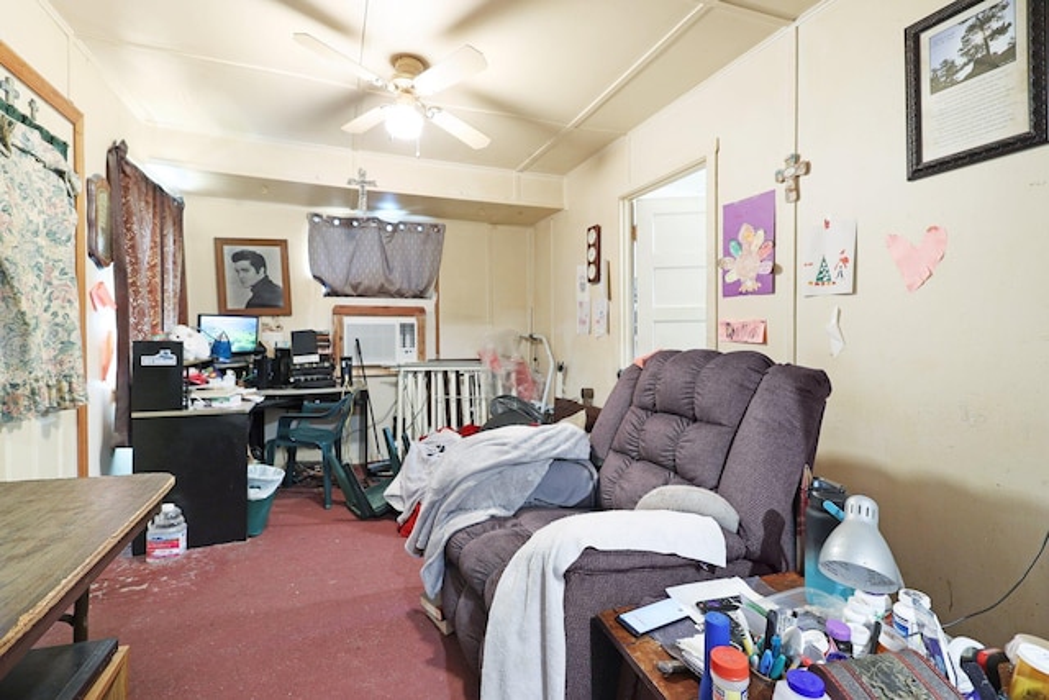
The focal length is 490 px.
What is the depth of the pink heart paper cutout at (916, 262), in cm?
161.3
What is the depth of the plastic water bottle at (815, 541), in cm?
122.2
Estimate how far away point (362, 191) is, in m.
3.416
